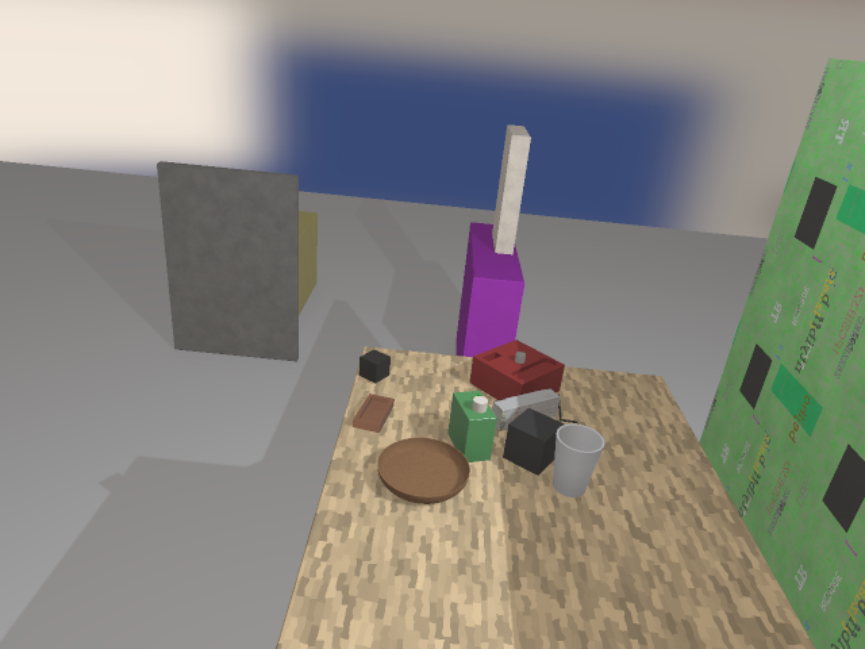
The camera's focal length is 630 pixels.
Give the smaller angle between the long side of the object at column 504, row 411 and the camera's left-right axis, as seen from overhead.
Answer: 29°.
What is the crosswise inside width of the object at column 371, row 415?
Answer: 0.031 m.
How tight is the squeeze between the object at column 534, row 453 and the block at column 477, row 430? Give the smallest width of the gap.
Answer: 0.021 m.
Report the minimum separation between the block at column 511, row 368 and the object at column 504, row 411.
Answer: 0.007 m.
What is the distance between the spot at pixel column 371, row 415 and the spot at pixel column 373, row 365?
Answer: 0.118 m.
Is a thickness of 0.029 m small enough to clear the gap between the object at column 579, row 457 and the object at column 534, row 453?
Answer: No.
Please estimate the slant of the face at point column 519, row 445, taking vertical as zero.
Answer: 0°.
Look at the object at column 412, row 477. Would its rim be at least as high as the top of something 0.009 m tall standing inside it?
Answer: Yes.
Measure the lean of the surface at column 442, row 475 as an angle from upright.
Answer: 90°.
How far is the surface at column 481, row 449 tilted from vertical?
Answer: 0°.
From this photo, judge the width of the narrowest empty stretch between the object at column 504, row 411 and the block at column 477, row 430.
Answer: 0.039 m.
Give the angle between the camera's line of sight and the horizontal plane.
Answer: 26°.
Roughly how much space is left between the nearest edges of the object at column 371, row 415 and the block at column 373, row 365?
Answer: 0.058 m.
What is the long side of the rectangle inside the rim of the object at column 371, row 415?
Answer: 0.068 m.
